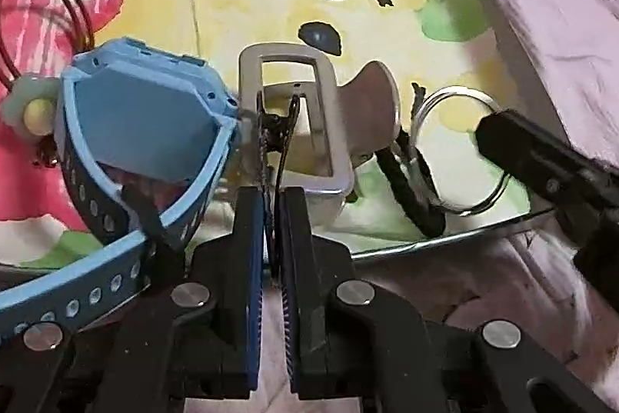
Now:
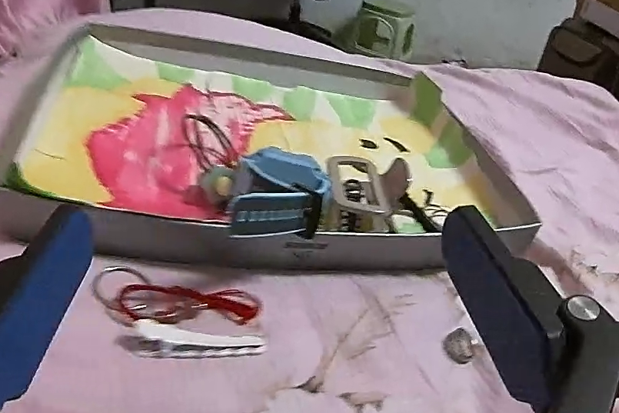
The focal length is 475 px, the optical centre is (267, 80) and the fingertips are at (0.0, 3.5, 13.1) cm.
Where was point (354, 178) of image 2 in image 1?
[289, 94]
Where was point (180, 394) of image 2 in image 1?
out of view
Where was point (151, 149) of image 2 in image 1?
out of view
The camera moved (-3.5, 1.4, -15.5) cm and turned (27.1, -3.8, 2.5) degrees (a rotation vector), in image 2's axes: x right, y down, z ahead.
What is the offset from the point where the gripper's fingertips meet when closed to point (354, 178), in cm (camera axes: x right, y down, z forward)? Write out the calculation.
Same point in image 1: (289, 94)
Lens distortion: small
Without the rotation = (289, 94) rotated by (-27.1, 3.8, -2.5) degrees = (333, 340)
Disparity in y = 340 - 178 = 162 px
Pixels from centre = 340 - 80 = 260 px
Depth = (focal length * move down - pixels from centre * move ahead) / disparity = (475 * 1.4 - 260 * (-15.5)) / 162 = (665 - (-4030)) / 162 = 4695 / 162 = 29.0 cm
Right of the camera ~ 5.5 cm
Down from the camera ~ 6.1 cm
Offset = (right, down, depth) - fingertips = (5.5, 6.1, 29.0) - (0.0, 3.5, 13.1) = (5.5, 2.6, 15.9) cm
Between the fingers? no
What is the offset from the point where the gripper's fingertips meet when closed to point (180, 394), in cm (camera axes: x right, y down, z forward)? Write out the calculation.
Same point in image 1: out of view, so can't triangulate
Depth ~ 14.6 cm
Right of the camera ~ -3.2 cm
Down from the camera ~ 11.6 cm
Offset = (right, down, depth) - fingertips = (-3.2, 11.6, 14.6) - (0.0, 3.5, 13.1) = (-3.2, 8.1, 1.5) cm
Between the fingers? no
